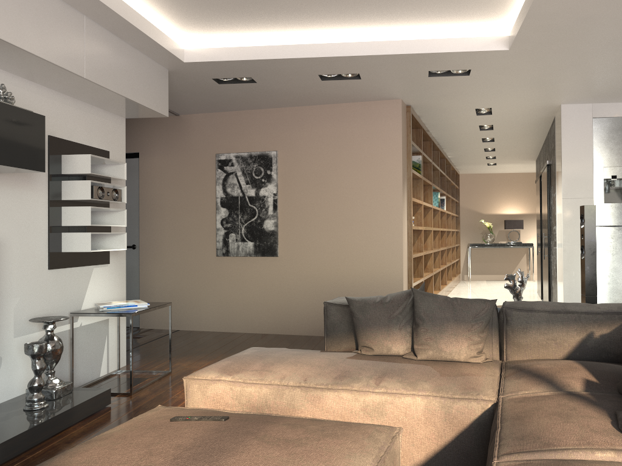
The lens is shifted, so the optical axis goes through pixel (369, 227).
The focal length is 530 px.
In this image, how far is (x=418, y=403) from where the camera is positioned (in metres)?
2.37

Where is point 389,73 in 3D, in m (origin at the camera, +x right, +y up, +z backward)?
(0.17, 1.35, -4.66)

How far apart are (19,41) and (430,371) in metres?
2.74

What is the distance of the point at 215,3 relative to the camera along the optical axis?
3.68m

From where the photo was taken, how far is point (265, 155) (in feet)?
19.4

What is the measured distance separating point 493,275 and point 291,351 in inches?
390

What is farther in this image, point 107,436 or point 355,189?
point 355,189

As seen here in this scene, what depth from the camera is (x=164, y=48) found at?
4.01 metres

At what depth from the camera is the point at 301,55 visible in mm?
4240

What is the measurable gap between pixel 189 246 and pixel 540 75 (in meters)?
4.18

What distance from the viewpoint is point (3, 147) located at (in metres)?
2.71

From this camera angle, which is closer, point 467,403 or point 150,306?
point 467,403

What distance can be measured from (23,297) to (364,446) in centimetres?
270

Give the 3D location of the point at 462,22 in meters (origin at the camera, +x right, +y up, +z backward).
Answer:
(0.70, 1.55, -4.03)

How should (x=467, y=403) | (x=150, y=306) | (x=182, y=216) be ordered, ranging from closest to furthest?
(x=467, y=403) → (x=150, y=306) → (x=182, y=216)

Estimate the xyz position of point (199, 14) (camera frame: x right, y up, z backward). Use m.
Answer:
(-1.22, 1.54, -3.84)

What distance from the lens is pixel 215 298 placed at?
6082 millimetres

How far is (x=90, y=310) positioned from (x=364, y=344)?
2.13 metres

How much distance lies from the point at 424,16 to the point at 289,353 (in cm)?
257

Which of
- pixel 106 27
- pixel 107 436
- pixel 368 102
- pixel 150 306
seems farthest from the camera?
pixel 368 102

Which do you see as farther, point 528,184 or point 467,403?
point 528,184

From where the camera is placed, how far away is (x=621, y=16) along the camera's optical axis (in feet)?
11.4

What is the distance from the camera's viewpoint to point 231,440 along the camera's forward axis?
1696 millimetres
